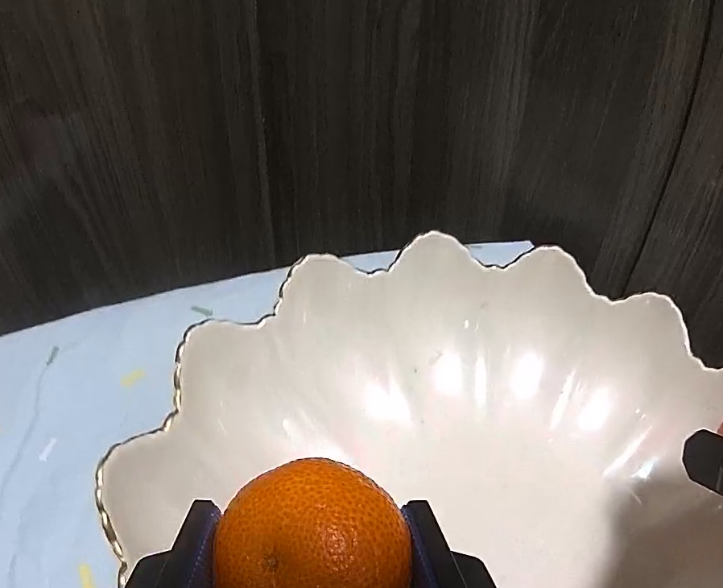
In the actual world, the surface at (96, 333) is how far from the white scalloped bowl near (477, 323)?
22.5 centimetres.

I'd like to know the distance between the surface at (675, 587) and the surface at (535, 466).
9.4 centimetres.

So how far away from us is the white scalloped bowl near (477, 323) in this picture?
24.3 centimetres.

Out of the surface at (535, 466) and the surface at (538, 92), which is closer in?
The surface at (535, 466).

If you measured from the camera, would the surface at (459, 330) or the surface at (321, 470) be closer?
The surface at (321, 470).

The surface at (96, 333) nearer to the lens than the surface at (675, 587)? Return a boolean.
False

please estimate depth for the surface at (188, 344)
17.5 centimetres.

